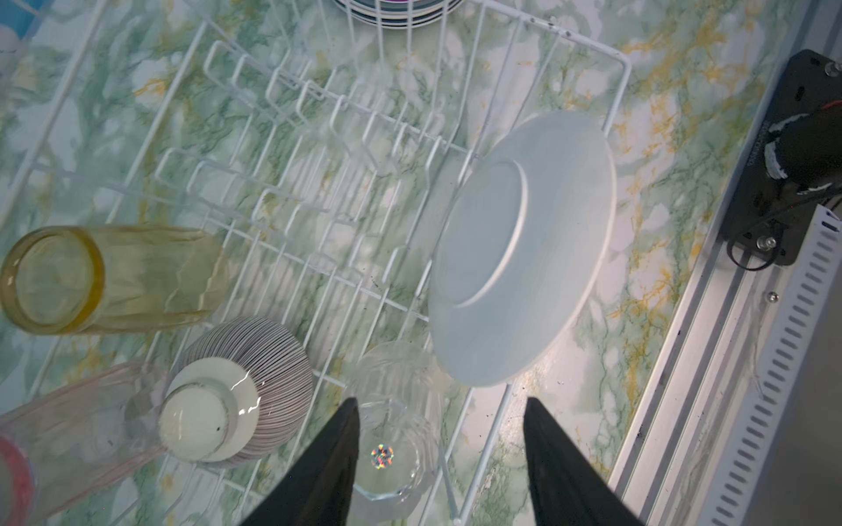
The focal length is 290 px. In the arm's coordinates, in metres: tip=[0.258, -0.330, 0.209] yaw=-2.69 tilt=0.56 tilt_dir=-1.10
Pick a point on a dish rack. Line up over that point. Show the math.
Dish rack: at (297, 91)
Spot straight below the gripper: (437, 340)
Gap right in the image ≈ -0.145 m
Gap up in the image ≈ 0.216 m
Image right, in the arm's axes = (cos(yaw), sin(yaw)) = (cos(-2.69), sin(-2.69)) = (-0.900, -0.436)
Image up, in the arm's axes = (-sin(yaw), cos(yaw)) = (0.436, -0.900)
Move = gap right × image right + gap up × image up = -0.145 × (-0.900, -0.436) + 0.216 × (0.436, -0.900) = (0.225, -0.131) m
Target = tip + move = (0.258, -0.330) + (0.225, -0.131) = (0.483, -0.461) m
Distance to move = √(0.225² + (-0.131)²) = 0.260 m
Lined up to begin with (within 0.02 m)? 0.260 ≥ 0.02, so no
